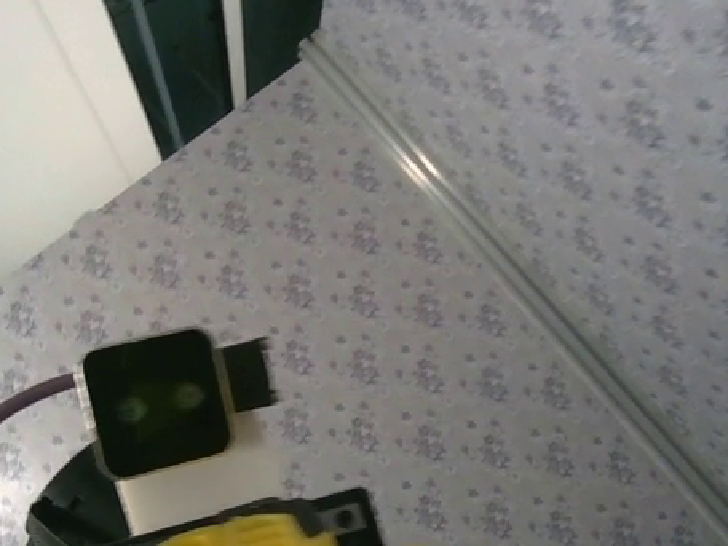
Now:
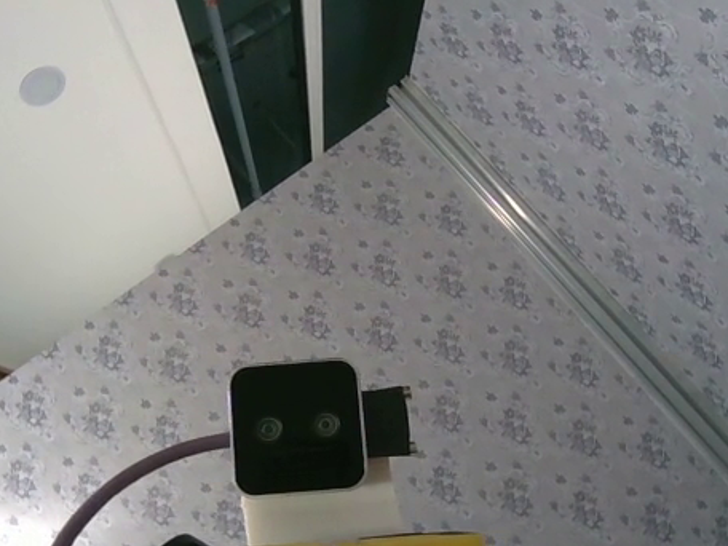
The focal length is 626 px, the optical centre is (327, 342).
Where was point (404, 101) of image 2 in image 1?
[316, 55]
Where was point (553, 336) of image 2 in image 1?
[463, 288]
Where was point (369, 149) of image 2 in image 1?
[282, 104]
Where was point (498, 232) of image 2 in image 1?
[411, 188]
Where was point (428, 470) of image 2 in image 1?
[347, 421]
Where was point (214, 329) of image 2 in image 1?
[130, 291]
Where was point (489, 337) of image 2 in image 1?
[403, 291]
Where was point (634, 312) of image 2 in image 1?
[538, 264]
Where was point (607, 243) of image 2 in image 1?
[511, 198]
